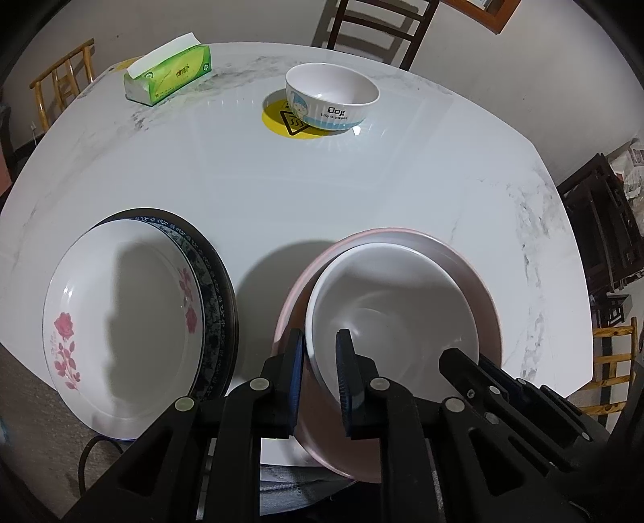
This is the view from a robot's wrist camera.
[request] How do the spot at pixel (219, 402) and the white bowl located at (398, 305) compare, which is closer to the camera?
(A) the white bowl located at (398, 305) (B) the spot at pixel (219, 402)
[reply] B
[request] What's the camera depth reading for the pink bowl located at (478, 281)?
(A) 14 cm (B) 7 cm (C) 29 cm
[reply] A
[request] If you measured straight from the counter located at (362, 193) to the rose plate located at (120, 322) with a ruler, what would you get?
(A) 56 cm (B) 27 cm
[reply] B
[request] how far away is the pink bowl located at (478, 281) from the spot at pixel (311, 357)
(A) 6 cm (B) 3 cm (C) 12 cm
[reply] C
